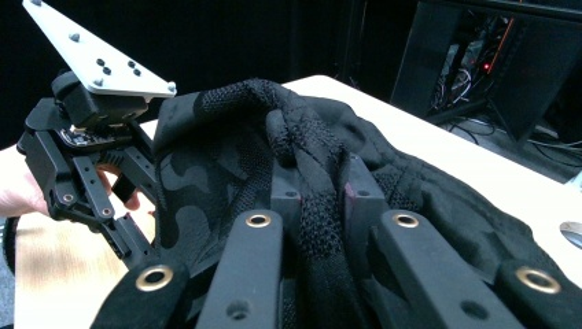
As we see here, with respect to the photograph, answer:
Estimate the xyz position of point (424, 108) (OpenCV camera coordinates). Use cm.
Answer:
(64.0, -26.4, 141.8)

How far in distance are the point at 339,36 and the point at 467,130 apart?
926 mm

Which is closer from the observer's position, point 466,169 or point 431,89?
point 466,169

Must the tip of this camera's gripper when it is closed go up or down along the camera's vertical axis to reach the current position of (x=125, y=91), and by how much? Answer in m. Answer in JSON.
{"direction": "up", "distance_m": 0.057}

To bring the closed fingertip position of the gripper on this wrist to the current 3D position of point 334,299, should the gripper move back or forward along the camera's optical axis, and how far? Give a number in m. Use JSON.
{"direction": "back", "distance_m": 0.039}

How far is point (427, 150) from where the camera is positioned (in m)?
0.47

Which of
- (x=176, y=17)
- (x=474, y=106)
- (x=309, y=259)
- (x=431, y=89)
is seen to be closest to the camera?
(x=309, y=259)

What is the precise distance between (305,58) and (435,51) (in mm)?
551

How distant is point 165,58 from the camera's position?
0.98 meters

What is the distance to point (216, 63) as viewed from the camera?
109.0 cm

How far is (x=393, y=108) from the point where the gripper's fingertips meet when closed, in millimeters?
516

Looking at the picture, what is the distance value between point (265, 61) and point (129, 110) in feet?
3.48

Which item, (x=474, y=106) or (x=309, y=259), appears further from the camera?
(x=474, y=106)

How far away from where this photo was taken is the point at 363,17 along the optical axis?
123.2 centimetres

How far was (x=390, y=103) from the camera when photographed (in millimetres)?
1375

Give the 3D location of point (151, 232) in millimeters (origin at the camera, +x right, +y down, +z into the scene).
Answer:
(-156, 77, 334)

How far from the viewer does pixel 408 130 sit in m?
0.51

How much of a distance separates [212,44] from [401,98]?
2.790 feet

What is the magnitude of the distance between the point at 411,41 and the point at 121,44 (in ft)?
3.46

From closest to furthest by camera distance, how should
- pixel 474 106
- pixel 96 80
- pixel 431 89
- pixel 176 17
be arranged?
pixel 96 80 < pixel 176 17 < pixel 431 89 < pixel 474 106

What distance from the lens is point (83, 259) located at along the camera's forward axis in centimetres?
30.8

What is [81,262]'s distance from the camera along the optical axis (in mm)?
305

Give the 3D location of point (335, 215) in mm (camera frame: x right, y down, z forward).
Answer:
(12, 14, 81)

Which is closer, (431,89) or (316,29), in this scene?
(316,29)

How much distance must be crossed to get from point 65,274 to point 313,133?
0.33m

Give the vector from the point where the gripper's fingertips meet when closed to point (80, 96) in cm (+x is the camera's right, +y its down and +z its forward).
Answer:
(-14.8, -5.1, 8.3)

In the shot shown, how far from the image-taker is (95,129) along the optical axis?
21.8 cm
